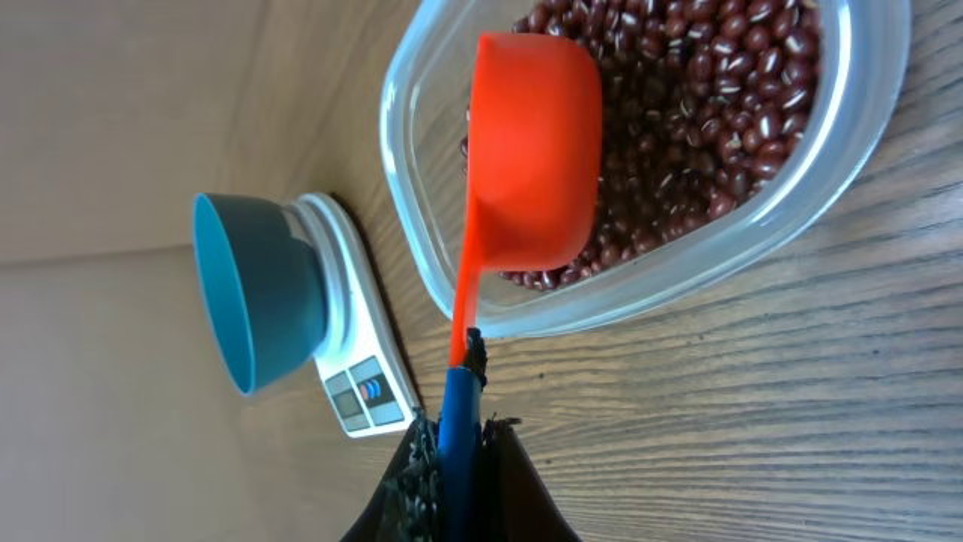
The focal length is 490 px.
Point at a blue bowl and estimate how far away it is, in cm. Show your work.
Position in the image: (259, 271)
Edge pixels: (240, 196), (284, 373)
Span in pixels = sqrt((284 - 240)^2 + (373 - 196)^2) = 182 px
Actual span: about 13.7 cm
Depth = focal length * actual span / span in pixels = 490 * 13.7 / 182 = 36.9 cm
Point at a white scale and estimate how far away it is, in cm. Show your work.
Position in the image: (363, 374)
Edge pixels: (301, 197), (384, 432)
Span in pixels = sqrt((384 - 301)^2 + (432 - 197)^2) = 249 px
Actual span: about 20.9 cm
Depth = focal length * actual span / span in pixels = 490 * 20.9 / 249 = 41.1 cm
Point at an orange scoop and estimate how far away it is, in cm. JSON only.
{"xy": [536, 89], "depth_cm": 11.7}
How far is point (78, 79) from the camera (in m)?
0.51
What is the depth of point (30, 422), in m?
0.88
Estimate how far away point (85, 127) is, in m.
0.58
